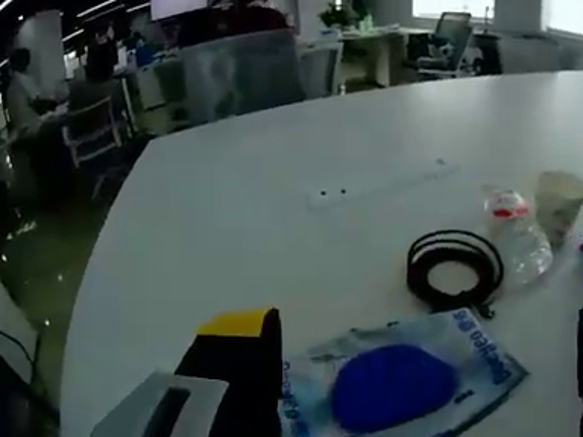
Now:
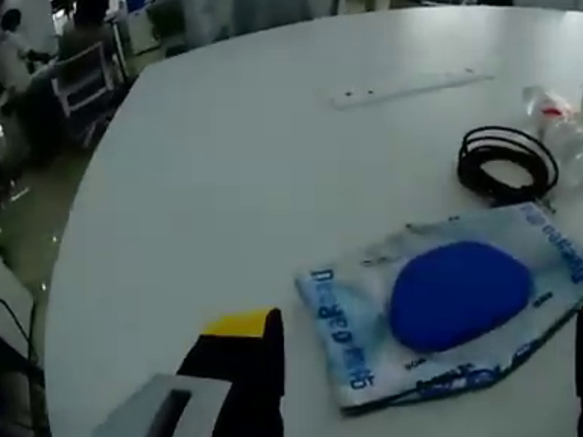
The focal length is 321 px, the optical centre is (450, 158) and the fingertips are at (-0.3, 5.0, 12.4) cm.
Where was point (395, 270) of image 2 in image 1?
[339, 366]
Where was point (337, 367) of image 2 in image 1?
[287, 435]
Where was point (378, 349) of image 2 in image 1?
[320, 426]
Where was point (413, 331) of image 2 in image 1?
[350, 414]
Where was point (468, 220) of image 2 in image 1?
[405, 325]
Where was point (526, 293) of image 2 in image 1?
[449, 391]
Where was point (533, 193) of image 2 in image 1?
[470, 299]
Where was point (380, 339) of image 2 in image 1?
[322, 418]
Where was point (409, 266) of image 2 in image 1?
[350, 363]
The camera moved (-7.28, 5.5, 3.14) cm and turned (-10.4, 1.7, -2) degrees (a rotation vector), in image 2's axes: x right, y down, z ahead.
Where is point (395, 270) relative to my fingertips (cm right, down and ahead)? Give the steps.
Same point in image 1: (339, 366)
Lens distortion: too large to triangulate
Depth ≈ 23.8 cm
Right of the camera ≈ -4.3 cm
Down from the camera ≈ 8.8 cm
Offset = (right, down, depth) - fingertips = (-4.3, 8.8, 23.8) - (-0.3, 5.0, 12.4) = (-4.0, 3.8, 11.4) cm
Between the fingers? no
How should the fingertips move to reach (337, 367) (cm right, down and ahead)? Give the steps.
Same point in image 1: (287, 435)
Lens distortion: too large to triangulate
Depth ≈ 17.1 cm
Right of the camera ≈ -7.5 cm
Down from the camera ≈ 13.9 cm
Offset = (right, down, depth) - fingertips = (-7.5, 13.9, 17.1) - (-0.3, 5.0, 12.4) = (-7.2, 8.9, 4.7) cm
Between the fingers? no
